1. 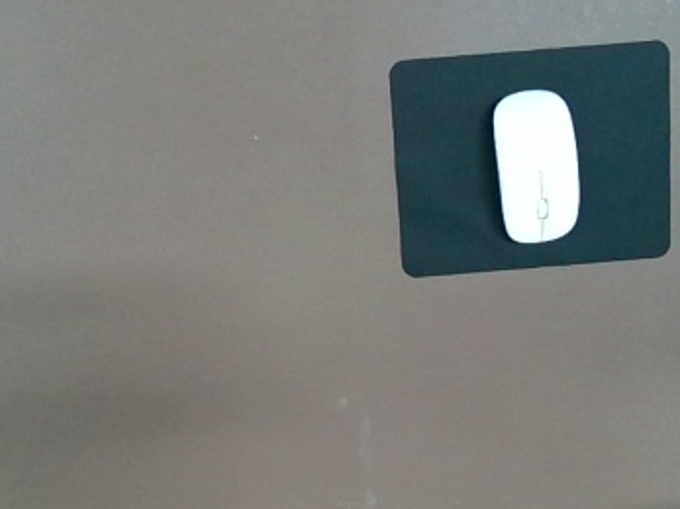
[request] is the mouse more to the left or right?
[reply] right
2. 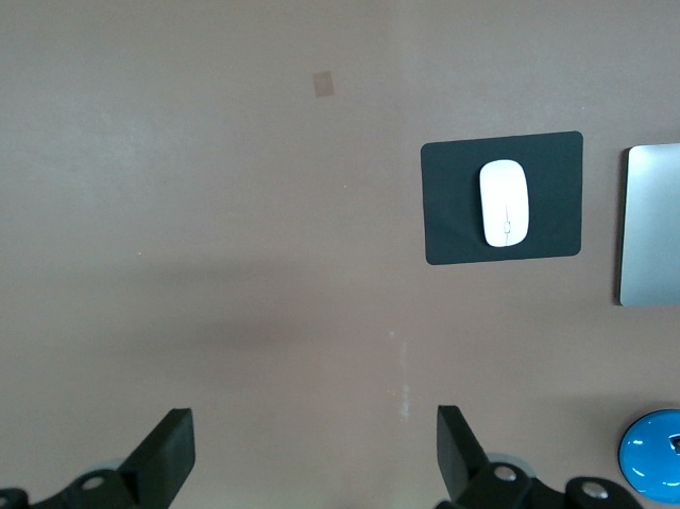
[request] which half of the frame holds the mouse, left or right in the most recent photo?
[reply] right
